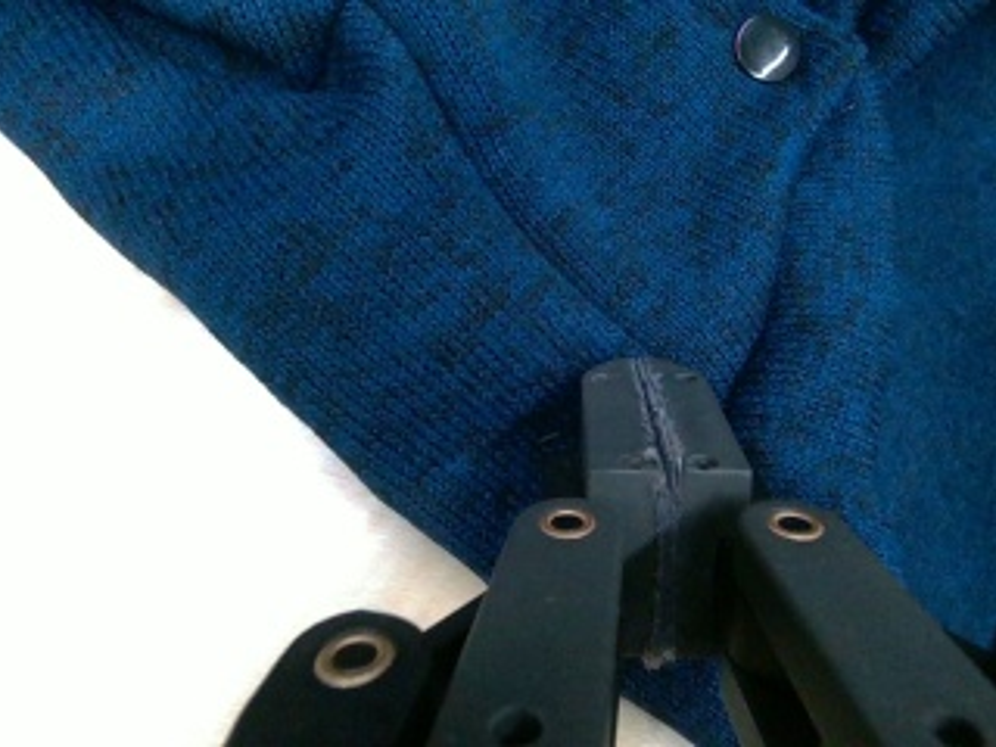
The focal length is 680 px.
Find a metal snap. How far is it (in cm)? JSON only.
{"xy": [767, 48], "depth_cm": 12.4}
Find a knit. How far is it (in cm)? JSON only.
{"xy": [465, 188], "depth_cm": 10.4}
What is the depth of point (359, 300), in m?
0.095
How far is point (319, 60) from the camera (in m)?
0.106
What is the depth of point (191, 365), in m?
0.115
